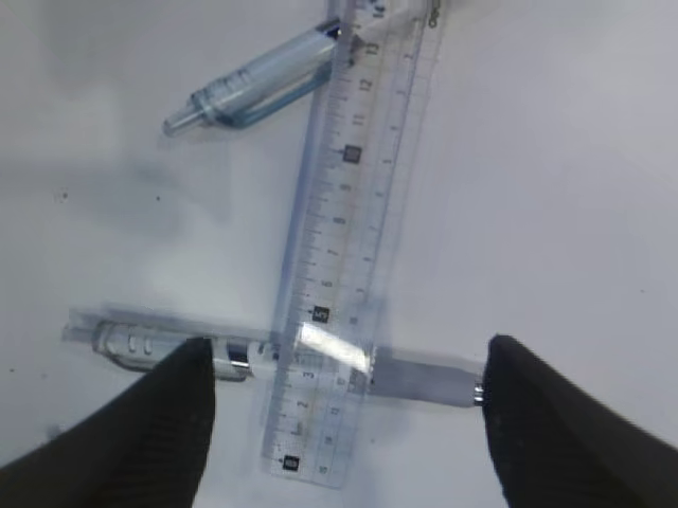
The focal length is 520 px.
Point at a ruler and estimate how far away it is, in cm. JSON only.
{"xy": [368, 113], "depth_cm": 15.4}
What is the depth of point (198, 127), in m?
0.16
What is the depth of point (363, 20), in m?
0.15
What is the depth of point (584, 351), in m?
0.17
